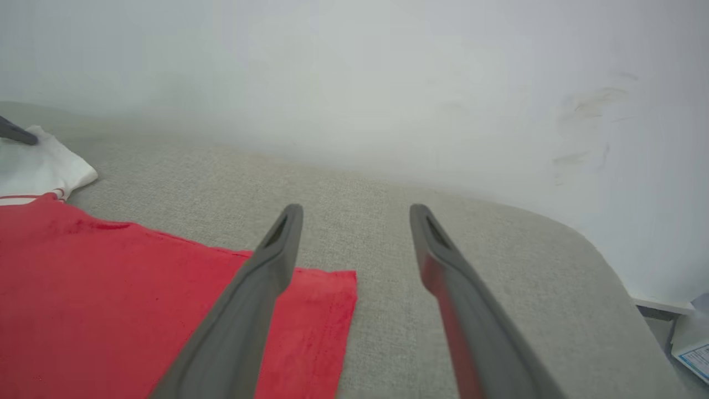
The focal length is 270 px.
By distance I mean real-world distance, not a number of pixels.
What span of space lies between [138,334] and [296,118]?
40.5cm

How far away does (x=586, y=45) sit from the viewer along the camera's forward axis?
1.155 ft

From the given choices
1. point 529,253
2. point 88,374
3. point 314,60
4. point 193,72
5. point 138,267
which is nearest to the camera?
point 88,374

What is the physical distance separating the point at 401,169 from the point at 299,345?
1.304 ft

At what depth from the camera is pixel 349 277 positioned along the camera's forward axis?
8.75 inches

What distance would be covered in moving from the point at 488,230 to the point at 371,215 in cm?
14.2

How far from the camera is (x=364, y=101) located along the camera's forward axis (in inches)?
18.00

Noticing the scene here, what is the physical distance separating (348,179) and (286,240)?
270 mm

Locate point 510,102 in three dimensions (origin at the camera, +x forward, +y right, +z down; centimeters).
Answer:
(41.6, 24.6, -14.5)

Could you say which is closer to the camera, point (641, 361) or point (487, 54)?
point (641, 361)

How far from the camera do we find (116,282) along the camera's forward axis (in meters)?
0.194

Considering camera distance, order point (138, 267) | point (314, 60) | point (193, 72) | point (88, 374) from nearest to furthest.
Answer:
1. point (88, 374)
2. point (138, 267)
3. point (314, 60)
4. point (193, 72)

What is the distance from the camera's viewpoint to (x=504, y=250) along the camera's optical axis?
29.2 cm

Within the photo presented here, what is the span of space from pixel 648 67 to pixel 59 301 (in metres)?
0.690

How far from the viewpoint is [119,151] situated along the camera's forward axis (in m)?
0.327

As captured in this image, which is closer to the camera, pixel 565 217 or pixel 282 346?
pixel 282 346

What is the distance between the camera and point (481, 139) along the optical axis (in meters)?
0.460

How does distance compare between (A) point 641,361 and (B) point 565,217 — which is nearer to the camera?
(A) point 641,361

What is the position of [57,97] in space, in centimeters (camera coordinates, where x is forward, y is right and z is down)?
(57.4, -66.6, -21.9)

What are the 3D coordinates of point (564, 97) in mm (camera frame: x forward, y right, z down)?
(397, 321, -147)

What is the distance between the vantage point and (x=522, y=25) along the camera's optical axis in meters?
0.354

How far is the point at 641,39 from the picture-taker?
0.333m

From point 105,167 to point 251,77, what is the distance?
26.4 centimetres
